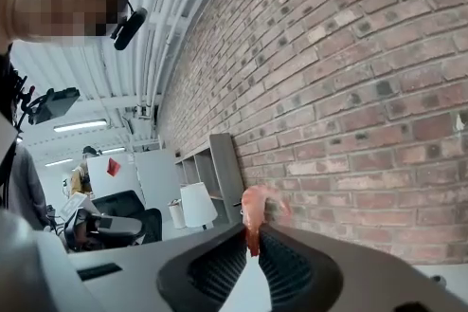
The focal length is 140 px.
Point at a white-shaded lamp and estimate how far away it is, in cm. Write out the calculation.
Pixel: (198, 208)
Edges: (183, 209), (212, 202)
Span in the image = sqrt((212 - 183)^2 + (209 - 202)^2) = 30 px
True span ≈ 12.8 cm
Distance = focal length * true span / span in the image = 140 * 12.8 / 30 = 59.7 cm
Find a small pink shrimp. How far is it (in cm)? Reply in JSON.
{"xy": [253, 216], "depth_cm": 10.3}
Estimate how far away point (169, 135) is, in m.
1.967
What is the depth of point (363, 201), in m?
0.337
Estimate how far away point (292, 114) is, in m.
0.463
